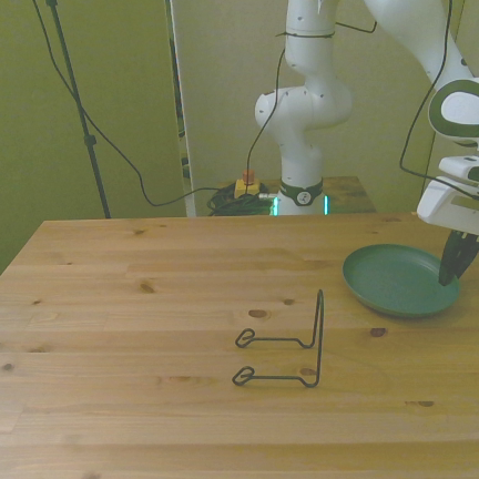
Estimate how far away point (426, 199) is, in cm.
68.0
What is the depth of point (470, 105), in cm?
64.2
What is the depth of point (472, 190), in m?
0.652
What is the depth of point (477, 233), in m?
0.697
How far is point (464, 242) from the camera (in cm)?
70.6
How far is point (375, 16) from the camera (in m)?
0.740
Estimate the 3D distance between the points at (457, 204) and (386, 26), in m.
0.330
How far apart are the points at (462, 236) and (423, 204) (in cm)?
9.0
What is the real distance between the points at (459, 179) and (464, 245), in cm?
12.6
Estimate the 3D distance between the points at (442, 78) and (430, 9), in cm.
12.1
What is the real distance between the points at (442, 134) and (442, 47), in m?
0.189
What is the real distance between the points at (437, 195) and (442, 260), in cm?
13.4
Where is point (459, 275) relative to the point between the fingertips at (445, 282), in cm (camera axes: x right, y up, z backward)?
1.7, 1.2, 1.5
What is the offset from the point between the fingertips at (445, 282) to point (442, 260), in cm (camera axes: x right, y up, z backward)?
-0.9, 3.9, 1.0
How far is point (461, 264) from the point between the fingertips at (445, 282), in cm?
4.2
